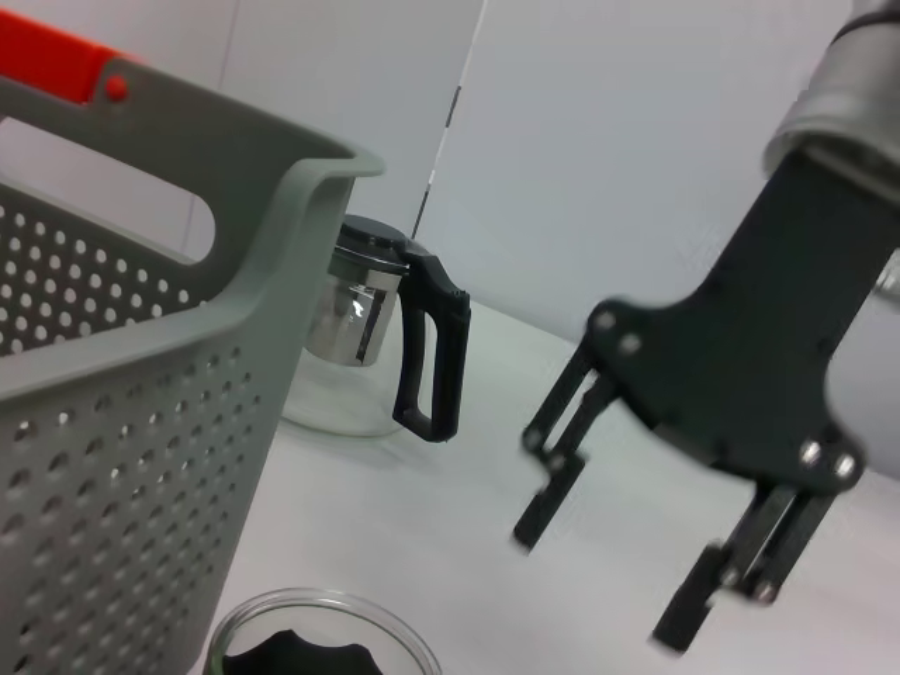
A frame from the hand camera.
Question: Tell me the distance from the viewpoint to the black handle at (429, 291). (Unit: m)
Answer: The black handle at (429, 291) sits 0.482 m from the camera.

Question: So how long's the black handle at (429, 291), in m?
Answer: Lengthwise, the black handle at (429, 291) comes in at around 0.108 m.

